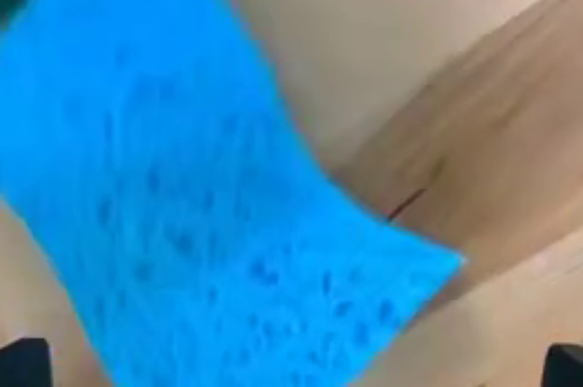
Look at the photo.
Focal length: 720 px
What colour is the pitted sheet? The pitted sheet is bright blue.
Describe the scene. A bright blue, sponge-like sheet with many small pits lies on a light wooden surface with a browner band of grain on the right. The dark tips of the gripper show in the two bottom corners, and a bit of something dark green is at the top left corner.
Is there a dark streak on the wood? Yes, there is a short dark streak in the wood on the right.
length the small bright blue sponge @ (185, 285) please 106 mm
